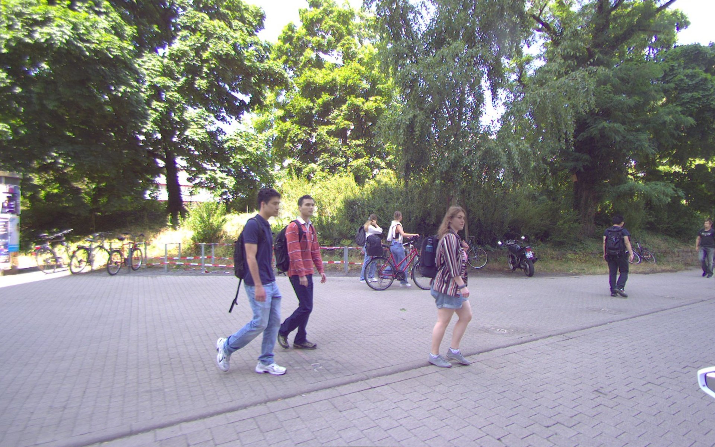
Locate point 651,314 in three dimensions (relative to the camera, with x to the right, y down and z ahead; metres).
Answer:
(5.25, 1.52, 6.60)

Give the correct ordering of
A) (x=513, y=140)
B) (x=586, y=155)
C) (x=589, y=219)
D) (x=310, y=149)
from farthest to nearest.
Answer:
(x=310, y=149), (x=589, y=219), (x=586, y=155), (x=513, y=140)

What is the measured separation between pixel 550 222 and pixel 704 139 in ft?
30.8

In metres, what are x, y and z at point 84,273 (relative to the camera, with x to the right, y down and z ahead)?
(-6.73, 1.12, 8.95)

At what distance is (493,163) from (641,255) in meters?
9.56

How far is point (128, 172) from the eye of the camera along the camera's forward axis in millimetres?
14003

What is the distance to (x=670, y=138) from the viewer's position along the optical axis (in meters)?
17.4

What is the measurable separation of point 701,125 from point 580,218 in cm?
583

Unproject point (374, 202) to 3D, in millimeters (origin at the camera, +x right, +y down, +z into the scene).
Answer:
(578, -902, 14670)

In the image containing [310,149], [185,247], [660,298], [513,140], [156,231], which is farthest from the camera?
[310,149]

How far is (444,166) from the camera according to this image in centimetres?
1013

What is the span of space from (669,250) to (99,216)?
80.9ft

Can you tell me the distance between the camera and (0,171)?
29.8 ft

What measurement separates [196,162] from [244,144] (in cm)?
206

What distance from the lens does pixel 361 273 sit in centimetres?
917

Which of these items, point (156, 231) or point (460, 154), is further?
point (156, 231)

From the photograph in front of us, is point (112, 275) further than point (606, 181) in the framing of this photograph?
No

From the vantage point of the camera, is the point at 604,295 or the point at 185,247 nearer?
the point at 604,295

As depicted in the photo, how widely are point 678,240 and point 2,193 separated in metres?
25.4

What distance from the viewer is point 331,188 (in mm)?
16620

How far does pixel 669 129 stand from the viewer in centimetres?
1382

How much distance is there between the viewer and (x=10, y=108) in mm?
13427

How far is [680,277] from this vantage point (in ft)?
37.3
